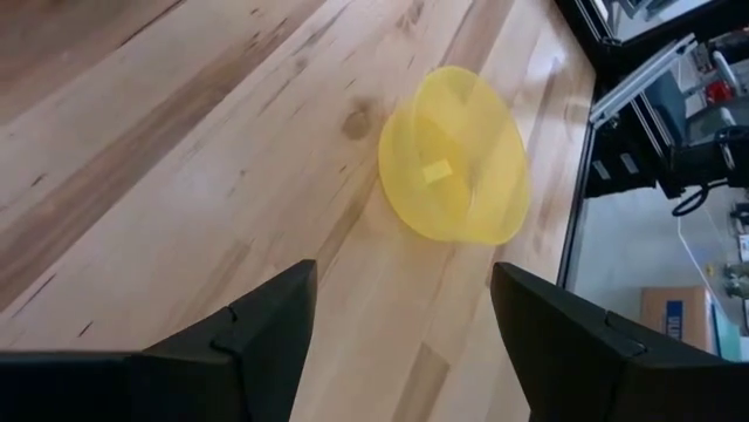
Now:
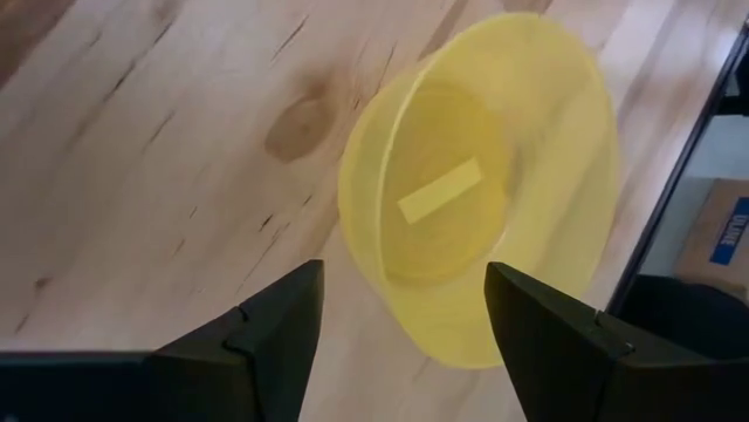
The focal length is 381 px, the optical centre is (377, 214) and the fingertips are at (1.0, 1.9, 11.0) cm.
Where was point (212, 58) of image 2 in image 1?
[319, 86]
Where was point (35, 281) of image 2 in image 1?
[240, 171]
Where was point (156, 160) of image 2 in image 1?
[293, 127]
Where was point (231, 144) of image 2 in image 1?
[326, 127]
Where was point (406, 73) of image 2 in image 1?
[406, 104]
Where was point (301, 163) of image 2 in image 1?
[358, 142]
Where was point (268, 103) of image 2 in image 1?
[342, 111]
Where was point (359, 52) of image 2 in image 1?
[383, 95]
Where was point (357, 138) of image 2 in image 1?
[387, 133]
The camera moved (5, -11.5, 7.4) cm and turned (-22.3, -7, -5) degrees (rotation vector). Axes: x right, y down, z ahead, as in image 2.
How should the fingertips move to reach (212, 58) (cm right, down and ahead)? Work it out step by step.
Match in image 1: (319, 86)
Lens distortion: small
Corrected for the turn = (319, 86) rotated by (22.3, 7, 5) degrees = (380, -117)
Shift in y = -117 - 58 = -175 px
Pixels from centre = -117 - 214 = -331 px
Depth = (focal length * move down - pixels from centre * move ahead) / shift = (381 * (-11.5) - (-331) * 7.4) / (-175) = (-4381.5 - (-2449.4)) / (-175) = -1932.1 / (-175) = 11.0 cm
Right of the camera = (x - centre x) * depth / focal length = (212 - 377) * 11.0 / 381 = -4.8 cm
Down from the camera = (y - centre y) * depth / focal length = (58 - 214) * 11.0 / 381 = -4.5 cm
From the fingertips = (right, down, depth) - fingertips = (-4.8, -4.5, 11.0) - (1.0, 1.9, 11.0) = (-5.8, -6.4, 0.0) cm
Would closing now pinch that exact spot? no
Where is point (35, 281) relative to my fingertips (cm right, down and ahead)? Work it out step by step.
Match in image 1: (240, 171)
Lens distortion: small
Corrected for the turn = (240, 171) rotated by (22.3, 7, 5) degrees = (288, -2)
Shift in y = -2 - 281 = -283 px
Pixels from centre = -2 - 214 = -216 px
Depth = (focal length * move down - pixels from centre * move ahead) / shift = (381 * (-11.5) - (-216) * 7.4) / (-283) = (-4381.5 - (-1598.4)) / (-283) = -2783.1 / (-283) = 9.8 cm
Right of the camera = (x - centre x) * depth / focal length = (35 - 377) * 9.8 / 381 = -8.8 cm
Down from the camera = (y - centre y) * depth / focal length = (281 - 214) * 9.8 / 381 = 1.7 cm
From the fingertips = (right, down, depth) - fingertips = (-8.8, 1.7, 9.8) - (1.0, 1.9, 11.0) = (-9.8, -0.2, -1.2) cm
Would closing now pinch that exact spot? no
